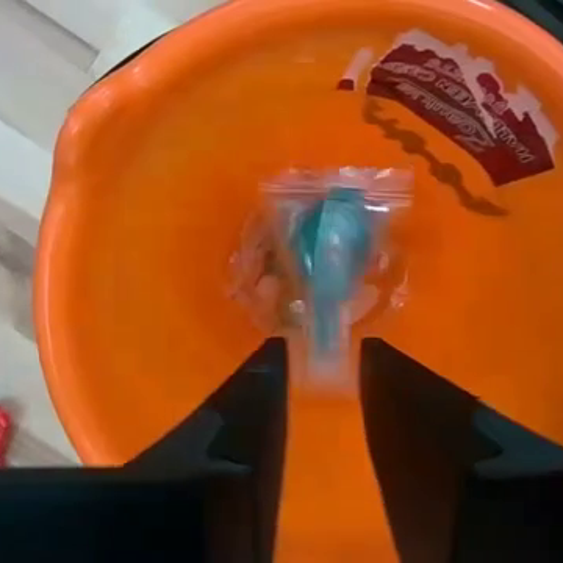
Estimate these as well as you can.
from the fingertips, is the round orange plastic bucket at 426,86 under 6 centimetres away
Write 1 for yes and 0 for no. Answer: 0
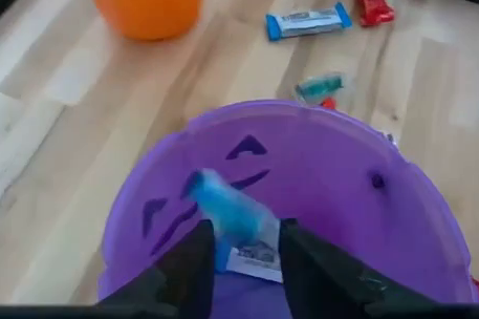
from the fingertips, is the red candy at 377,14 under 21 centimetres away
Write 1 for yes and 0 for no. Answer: 0
